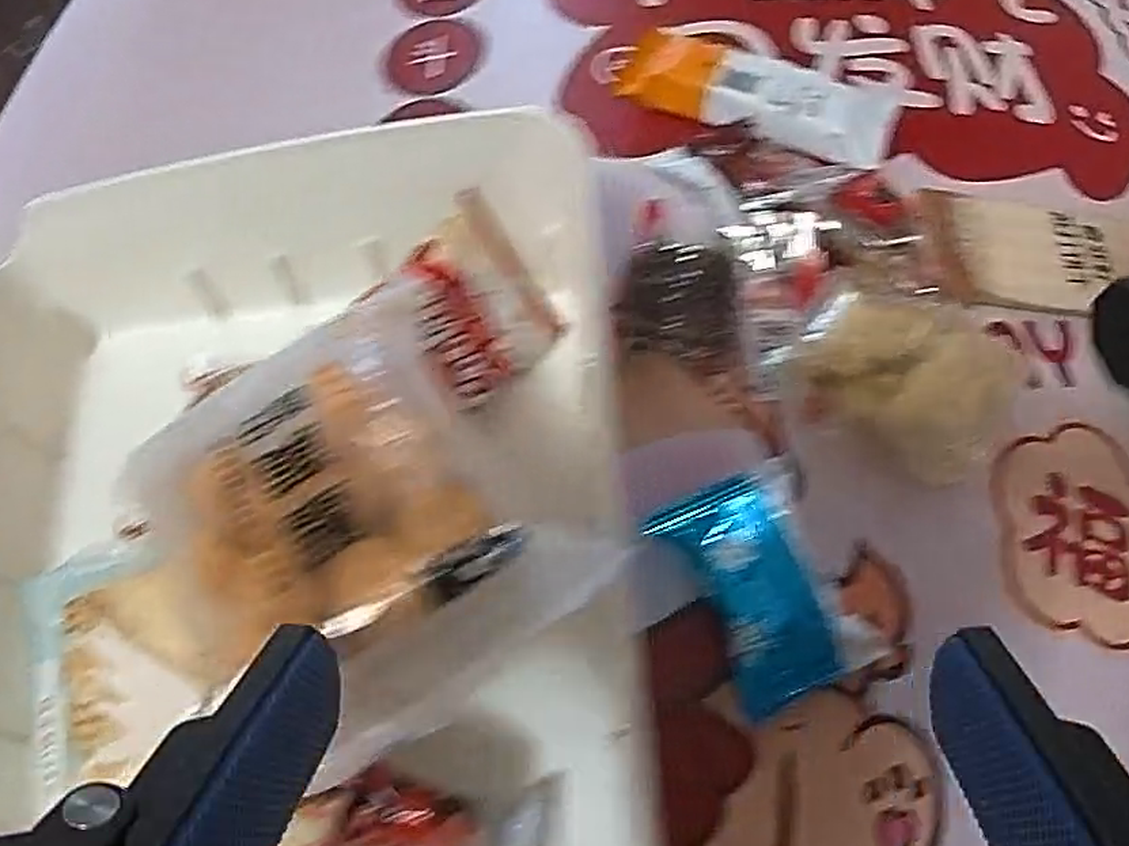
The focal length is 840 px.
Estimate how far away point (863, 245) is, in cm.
29.4
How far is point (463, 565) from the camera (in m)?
0.17
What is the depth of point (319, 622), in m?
0.17
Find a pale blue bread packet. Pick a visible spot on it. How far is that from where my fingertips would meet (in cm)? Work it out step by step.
Where the fingertips would meet: at (624, 632), depth ≈ 13.1 cm
Pale blue bread packet: at (732, 526), depth ≈ 26.5 cm
Forward = object depth − fingertip depth = 26.5 − 13.1 = 13.4 cm
Right of the fingertips ≈ 3.5 cm
Down from the fingertips ≈ 0.1 cm
Total distance = √(forward² + right² + down²) = √(13.4² + 3.5² + 0.1²) = 13.8 cm
